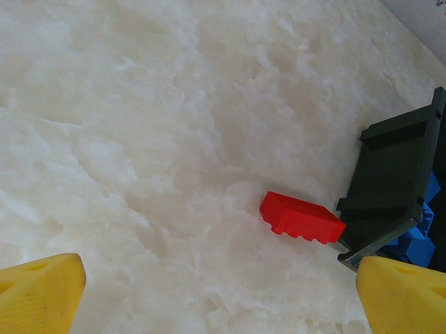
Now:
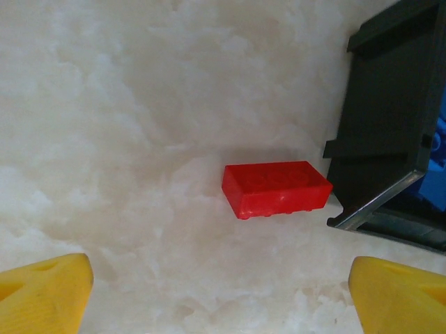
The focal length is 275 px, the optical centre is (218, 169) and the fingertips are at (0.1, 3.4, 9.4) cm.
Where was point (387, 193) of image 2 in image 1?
[390, 234]
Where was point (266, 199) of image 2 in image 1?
[300, 219]
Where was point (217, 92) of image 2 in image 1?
[269, 139]
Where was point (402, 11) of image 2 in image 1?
[401, 121]
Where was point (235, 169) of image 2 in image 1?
[276, 195]
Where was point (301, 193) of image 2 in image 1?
[323, 224]
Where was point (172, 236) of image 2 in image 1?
[216, 236]
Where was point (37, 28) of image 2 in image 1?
[166, 61]
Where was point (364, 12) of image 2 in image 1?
[371, 118]
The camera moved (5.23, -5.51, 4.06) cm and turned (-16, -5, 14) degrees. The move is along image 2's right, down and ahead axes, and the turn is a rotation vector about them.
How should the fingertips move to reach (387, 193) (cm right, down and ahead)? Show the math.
Same point in image 1: (390, 234)
Lens distortion: small
Corrected for the turn = (390, 234) rotated by (16, 5, -14) degrees = (426, 110)
Shift in y = 110 - 193 = -83 px
Pixels from centre = 110 - 169 = -59 px
Depth = (focal length * move down - pixels from centre * move ahead) / shift = (275 * (-5.51) - (-59) * 4.06) / (-83) = (-1515.25 - (-239.54)) / (-83) = -1275.71 / (-83) = 15.4 cm
Right of the camera = (x - centre x) * depth / focal length = (387 - 218) * 15.4 / 275 = 9.5 cm
Down from the camera = (y - centre y) * depth / focal length = (193 - 169) * 15.4 / 275 = 1.3 cm
From the fingertips = (right, down, depth) - fingertips = (9.5, 1.3, 15.4) - (0.1, 3.4, 9.4) = (9.4, -2.1, 6.0) cm
Is that point where the fingertips would close? no
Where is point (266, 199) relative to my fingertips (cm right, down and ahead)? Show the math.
Same point in image 1: (300, 219)
Lens distortion: small
Corrected for the turn = (300, 219) rotated by (16, 5, -14) degrees = (327, 118)
Shift in y = 118 - 199 = -81 px
Pixels from centre = 118 - 169 = -51 px
Depth = (focal length * move down - pixels from centre * move ahead) / shift = (275 * (-5.51) - (-51) * 4.06) / (-81) = (-1515.25 - (-207.06)) / (-81) = -1308.19 / (-81) = 16.2 cm
Right of the camera = (x - centre x) * depth / focal length = (266 - 218) * 16.2 / 275 = 2.8 cm
Down from the camera = (y - centre y) * depth / focal length = (199 - 169) * 16.2 / 275 = 1.8 cm
From the fingertips = (right, down, depth) - fingertips = (2.8, 1.8, 16.2) - (0.1, 3.4, 9.4) = (2.7, -1.6, 6.8) cm
Is that point where the fingertips would close? no
